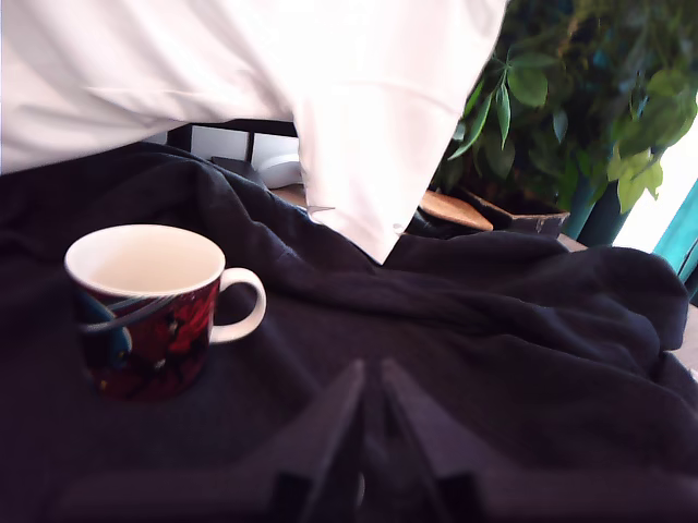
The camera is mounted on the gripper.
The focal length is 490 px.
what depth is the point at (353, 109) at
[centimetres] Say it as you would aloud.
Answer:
forty-six centimetres
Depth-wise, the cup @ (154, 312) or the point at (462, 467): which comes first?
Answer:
the point at (462, 467)
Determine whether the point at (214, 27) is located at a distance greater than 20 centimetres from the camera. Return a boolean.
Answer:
true
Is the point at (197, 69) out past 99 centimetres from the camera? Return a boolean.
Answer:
false
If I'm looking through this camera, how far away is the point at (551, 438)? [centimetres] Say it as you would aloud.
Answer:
thirty-two centimetres
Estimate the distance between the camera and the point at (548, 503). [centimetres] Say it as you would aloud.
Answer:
five centimetres
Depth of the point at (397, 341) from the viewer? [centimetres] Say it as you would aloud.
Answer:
thirty-nine centimetres
